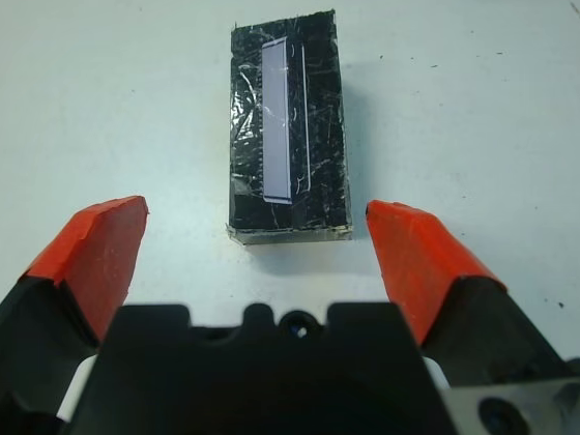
Which is closer to the camera if you compare point 513,238 and point 41,276?
point 41,276
In this picture, how far from the camera is point 327,235 in centimeters? Digits only.
14.6
Where in the image do you see the box, and how far from the camera (in centimeters)?
288,236, 14.5 centimetres
